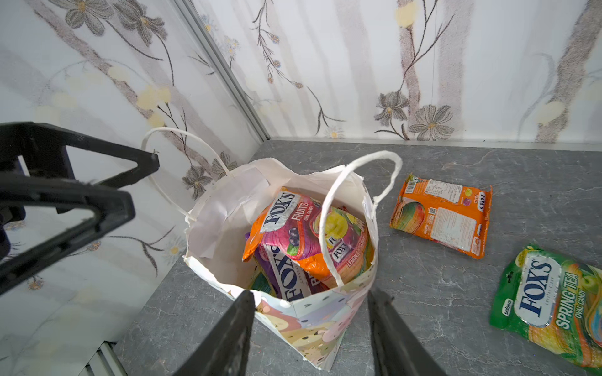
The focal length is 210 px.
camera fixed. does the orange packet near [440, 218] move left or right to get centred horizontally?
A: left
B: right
A
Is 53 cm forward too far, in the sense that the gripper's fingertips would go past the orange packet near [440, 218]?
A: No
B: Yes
B
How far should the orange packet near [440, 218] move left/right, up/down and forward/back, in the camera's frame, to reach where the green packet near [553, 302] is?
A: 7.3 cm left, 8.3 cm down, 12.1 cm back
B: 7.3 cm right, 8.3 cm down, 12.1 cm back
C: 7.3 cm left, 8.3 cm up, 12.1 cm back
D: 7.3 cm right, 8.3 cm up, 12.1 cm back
B
